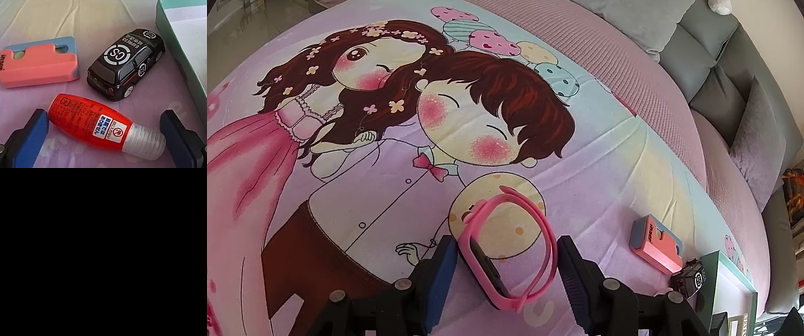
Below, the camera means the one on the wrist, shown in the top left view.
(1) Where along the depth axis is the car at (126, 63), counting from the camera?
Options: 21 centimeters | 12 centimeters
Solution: 12 centimeters
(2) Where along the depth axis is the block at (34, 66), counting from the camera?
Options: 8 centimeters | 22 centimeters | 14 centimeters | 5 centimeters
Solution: 14 centimeters
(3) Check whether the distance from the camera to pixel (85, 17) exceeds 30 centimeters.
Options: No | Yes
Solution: No
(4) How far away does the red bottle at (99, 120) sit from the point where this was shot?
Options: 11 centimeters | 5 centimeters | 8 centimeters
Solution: 11 centimeters
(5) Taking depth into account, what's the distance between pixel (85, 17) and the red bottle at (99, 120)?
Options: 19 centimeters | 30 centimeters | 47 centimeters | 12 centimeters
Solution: 12 centimeters
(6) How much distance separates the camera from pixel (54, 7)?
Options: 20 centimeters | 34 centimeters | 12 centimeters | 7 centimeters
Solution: 20 centimeters
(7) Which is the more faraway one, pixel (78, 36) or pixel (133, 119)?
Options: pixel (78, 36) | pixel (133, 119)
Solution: pixel (78, 36)
